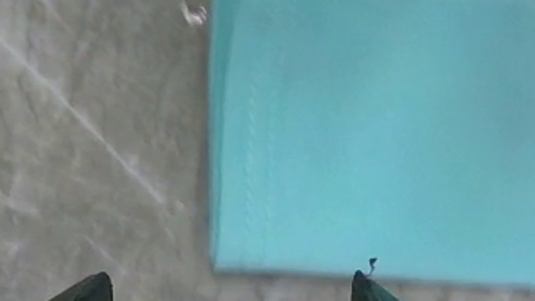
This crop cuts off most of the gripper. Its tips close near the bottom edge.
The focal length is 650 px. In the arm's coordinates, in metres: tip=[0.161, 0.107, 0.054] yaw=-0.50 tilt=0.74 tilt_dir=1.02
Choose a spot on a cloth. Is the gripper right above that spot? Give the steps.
Cloth: pixel (483, 77)
Going straight down, the gripper lands at: (227, 250)
Error right in the picture ≈ 0.077 m
Error up in the picture ≈ 0.051 m
Picture right, in the arm's axes = (cos(yaw), sin(yaw)) = (cos(-0.50), sin(-0.50)) = (0.878, -0.479)
Picture up, in the arm's axes = (-sin(yaw), cos(yaw)) = (0.479, 0.878)
Move = error right × picture right + error up × picture up = 0.077 × (0.878, -0.479) + 0.051 × (0.479, 0.878) = (0.092, 0.008) m
New position = tip + move = (0.161, 0.107) + (0.092, 0.008) = (0.253, 0.115) m
Distance to move = √(0.092² + 0.008²) = 0.092 m
Lined up (within 0.02 m)? 0.092 ≥ 0.02, so no
